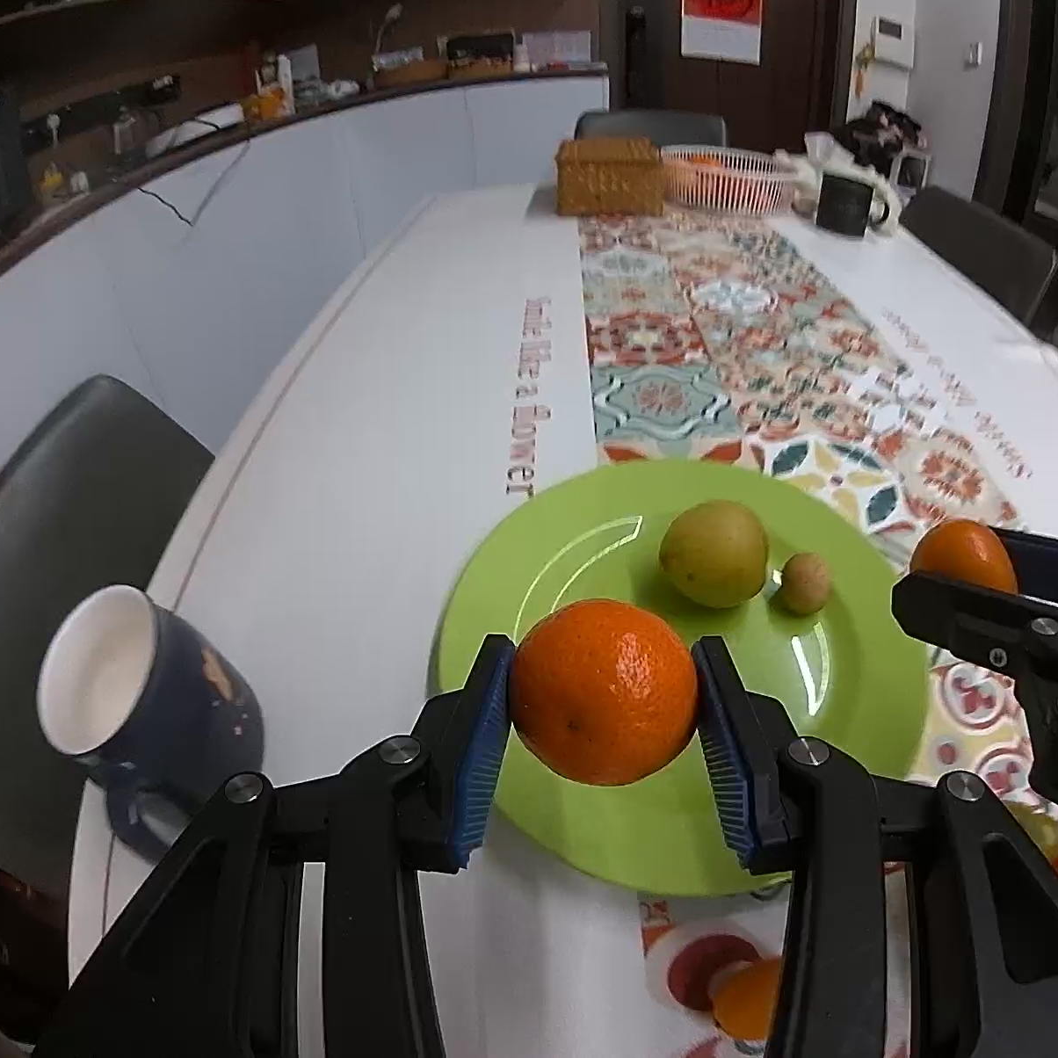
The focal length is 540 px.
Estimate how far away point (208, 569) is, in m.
0.271
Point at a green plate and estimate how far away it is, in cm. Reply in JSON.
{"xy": [851, 678], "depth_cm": 21.8}
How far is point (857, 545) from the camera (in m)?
0.257
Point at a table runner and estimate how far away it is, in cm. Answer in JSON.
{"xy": [728, 350], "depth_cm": 42.9}
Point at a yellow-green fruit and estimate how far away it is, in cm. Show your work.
Location: (713, 552)
Opposite edges: (672, 583), (762, 526)
Size in the image = √((762 − 672)² + (583 − 526)²) = 107 px
Actual size ≈ 4.7 cm
Depth = focal length × actual size ÷ size in the image = 540 × 4.7 ÷ 107 = 23.7 cm
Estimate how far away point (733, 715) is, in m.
0.085
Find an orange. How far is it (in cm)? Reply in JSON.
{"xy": [601, 675], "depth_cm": 8.8}
